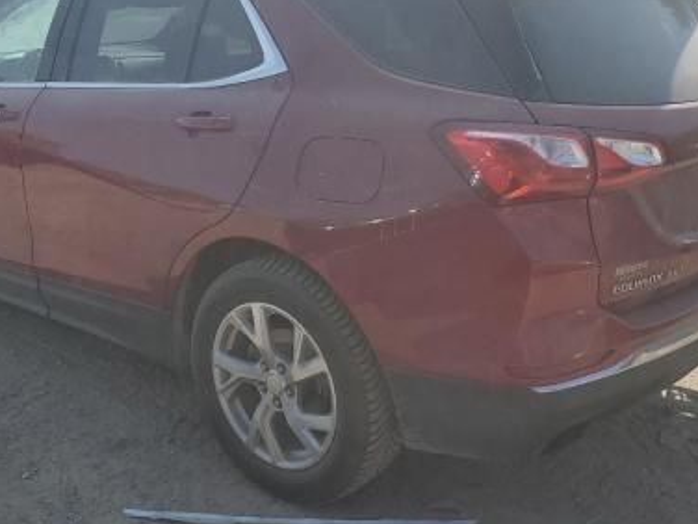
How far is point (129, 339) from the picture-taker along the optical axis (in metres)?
3.47

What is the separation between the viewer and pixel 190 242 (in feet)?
10.2

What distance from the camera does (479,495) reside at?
321cm

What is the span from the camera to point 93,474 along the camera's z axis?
10.8ft

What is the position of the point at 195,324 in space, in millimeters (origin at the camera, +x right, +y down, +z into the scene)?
(-497, 201, 3151)

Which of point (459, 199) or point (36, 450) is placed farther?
point (36, 450)

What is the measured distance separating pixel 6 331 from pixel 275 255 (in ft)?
6.99

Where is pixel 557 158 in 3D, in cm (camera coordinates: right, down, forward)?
(52, -26, 246)

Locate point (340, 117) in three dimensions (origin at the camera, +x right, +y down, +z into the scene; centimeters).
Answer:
(-2, -40, 271)

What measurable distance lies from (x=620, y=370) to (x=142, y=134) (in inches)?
66.2

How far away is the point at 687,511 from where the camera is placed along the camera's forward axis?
3093mm

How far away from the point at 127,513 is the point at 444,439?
1.07 m

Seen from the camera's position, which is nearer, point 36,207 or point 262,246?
point 262,246

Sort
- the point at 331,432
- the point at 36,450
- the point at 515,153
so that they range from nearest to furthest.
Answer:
the point at 515,153 → the point at 331,432 → the point at 36,450

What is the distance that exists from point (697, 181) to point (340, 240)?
101 cm

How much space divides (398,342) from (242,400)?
2.49ft

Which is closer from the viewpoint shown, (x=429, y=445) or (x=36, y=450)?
(x=429, y=445)

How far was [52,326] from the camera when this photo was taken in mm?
4526

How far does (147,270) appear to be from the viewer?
3.29 meters

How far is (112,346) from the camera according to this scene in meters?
4.30

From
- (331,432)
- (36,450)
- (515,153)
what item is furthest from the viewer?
(36,450)

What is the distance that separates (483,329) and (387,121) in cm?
61

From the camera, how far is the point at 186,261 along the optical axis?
10.3ft
